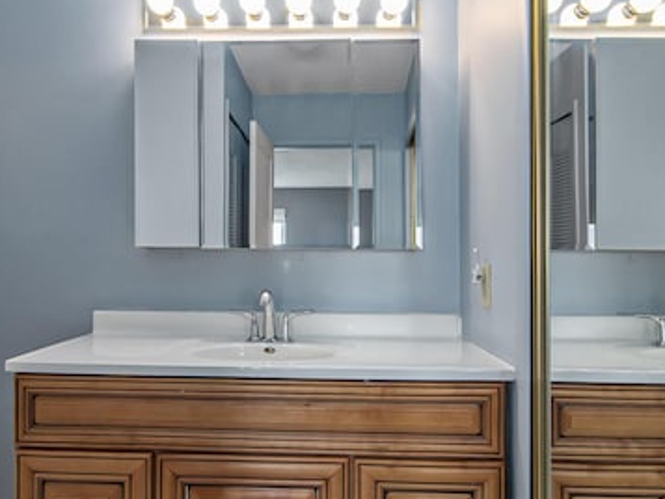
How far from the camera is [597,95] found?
41.9 inches

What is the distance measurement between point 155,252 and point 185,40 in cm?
66

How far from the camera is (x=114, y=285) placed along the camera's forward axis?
221 centimetres

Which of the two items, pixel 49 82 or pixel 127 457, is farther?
pixel 49 82

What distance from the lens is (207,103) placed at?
7.04 feet

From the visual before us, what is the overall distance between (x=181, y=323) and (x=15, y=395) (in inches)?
25.6

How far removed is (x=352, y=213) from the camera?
218 centimetres

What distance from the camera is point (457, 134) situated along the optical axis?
2.23 m

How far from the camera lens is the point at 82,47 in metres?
2.21

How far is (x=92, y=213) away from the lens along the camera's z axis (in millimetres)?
2215

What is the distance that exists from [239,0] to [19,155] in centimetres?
85

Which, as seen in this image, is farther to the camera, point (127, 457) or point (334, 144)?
point (334, 144)

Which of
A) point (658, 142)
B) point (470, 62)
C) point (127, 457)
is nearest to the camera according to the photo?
point (658, 142)

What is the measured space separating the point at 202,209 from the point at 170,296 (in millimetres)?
306

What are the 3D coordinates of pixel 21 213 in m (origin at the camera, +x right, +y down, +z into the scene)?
(-1.00, -0.12, 2.21)

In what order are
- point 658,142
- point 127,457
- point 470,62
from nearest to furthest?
point 658,142 < point 127,457 < point 470,62

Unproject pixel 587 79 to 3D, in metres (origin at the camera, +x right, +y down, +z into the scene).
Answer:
(0.38, -0.25, 1.10)

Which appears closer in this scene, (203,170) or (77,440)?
(77,440)

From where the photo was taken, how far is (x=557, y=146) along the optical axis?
4.31 ft

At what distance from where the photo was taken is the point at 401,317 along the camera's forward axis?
87.2 inches

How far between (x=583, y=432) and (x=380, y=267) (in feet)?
3.77

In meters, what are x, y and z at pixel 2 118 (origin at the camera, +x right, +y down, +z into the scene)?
(-1.06, -0.42, 2.21)

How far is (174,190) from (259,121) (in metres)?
0.34
